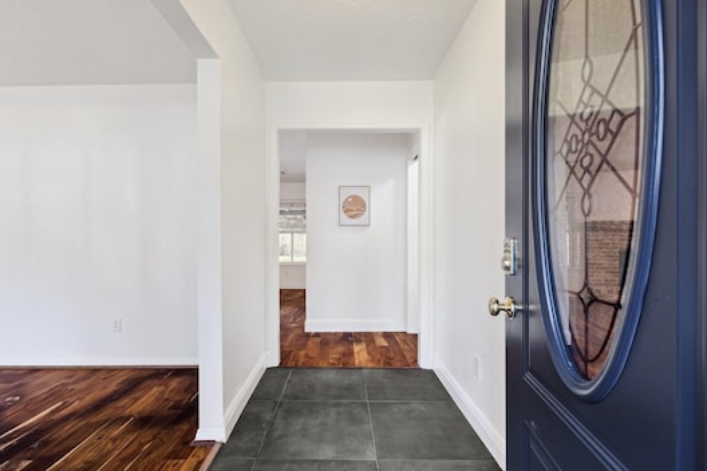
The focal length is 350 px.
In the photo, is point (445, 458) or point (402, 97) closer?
point (445, 458)

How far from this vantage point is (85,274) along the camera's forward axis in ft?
9.18

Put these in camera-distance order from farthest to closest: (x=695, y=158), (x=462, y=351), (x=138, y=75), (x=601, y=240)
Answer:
(x=138, y=75)
(x=462, y=351)
(x=601, y=240)
(x=695, y=158)

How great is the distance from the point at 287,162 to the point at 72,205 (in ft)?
11.6

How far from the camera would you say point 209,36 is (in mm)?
1711

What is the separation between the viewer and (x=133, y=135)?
9.28 feet

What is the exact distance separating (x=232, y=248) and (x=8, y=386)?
7.07 feet

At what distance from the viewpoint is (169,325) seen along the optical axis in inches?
112

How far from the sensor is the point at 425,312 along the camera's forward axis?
9.82 ft

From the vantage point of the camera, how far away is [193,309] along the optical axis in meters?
2.85

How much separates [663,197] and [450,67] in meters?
2.33

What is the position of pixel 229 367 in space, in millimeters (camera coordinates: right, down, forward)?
(-728, 769, 1969)

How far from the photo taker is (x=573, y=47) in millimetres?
758

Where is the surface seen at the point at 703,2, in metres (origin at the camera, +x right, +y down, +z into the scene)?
(0.42, -0.28, 0.45)

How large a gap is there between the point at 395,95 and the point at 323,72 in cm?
64

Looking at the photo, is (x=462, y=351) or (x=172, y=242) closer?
(x=462, y=351)

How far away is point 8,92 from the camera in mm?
2759

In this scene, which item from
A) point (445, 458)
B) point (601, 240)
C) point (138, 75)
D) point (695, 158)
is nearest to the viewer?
point (695, 158)

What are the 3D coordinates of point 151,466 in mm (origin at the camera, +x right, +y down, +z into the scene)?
(-991, 1131, 1619)

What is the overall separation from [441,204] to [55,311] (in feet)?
10.9

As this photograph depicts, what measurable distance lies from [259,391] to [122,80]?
2699 mm

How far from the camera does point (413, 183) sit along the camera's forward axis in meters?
4.07

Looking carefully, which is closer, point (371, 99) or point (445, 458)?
point (445, 458)
